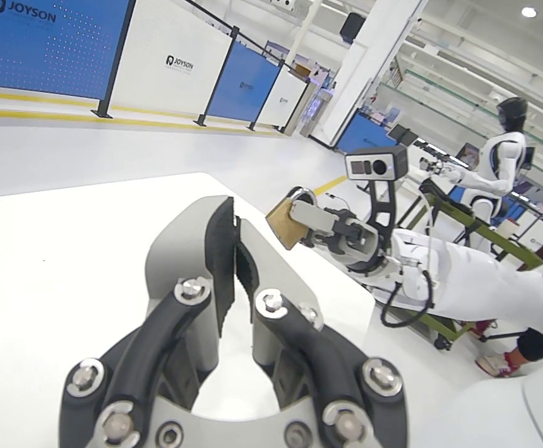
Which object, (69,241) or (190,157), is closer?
(69,241)

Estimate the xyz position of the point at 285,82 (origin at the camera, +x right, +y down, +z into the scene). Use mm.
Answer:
(210, -2186, 4692)

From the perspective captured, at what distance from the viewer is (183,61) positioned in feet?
9.303

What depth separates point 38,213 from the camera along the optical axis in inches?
17.15

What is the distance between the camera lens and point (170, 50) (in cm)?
263.0

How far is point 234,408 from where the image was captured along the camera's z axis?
36.3 centimetres

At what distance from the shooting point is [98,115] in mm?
2306

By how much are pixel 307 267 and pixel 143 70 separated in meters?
2.588

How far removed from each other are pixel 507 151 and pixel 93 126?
3107 millimetres

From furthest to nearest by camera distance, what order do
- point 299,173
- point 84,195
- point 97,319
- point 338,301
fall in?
point 299,173
point 338,301
point 84,195
point 97,319

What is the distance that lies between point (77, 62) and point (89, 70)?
4.52 inches

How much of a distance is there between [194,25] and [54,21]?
130.8cm

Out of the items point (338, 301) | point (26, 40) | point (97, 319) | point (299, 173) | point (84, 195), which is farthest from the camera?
point (299, 173)

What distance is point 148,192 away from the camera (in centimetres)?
64.1

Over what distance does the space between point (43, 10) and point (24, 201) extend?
1.981 meters

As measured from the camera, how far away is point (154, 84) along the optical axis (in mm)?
2721

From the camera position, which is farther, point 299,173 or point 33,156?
point 299,173

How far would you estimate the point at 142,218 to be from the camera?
56.2 cm

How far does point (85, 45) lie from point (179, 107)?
1262mm

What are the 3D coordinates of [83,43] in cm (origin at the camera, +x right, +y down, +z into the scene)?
(-129.9, -126.1, 193.9)

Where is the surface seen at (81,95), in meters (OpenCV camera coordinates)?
(-1.448, -0.987, 2.158)

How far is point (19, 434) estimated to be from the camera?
22.8 centimetres

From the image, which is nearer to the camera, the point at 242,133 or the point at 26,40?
the point at 26,40
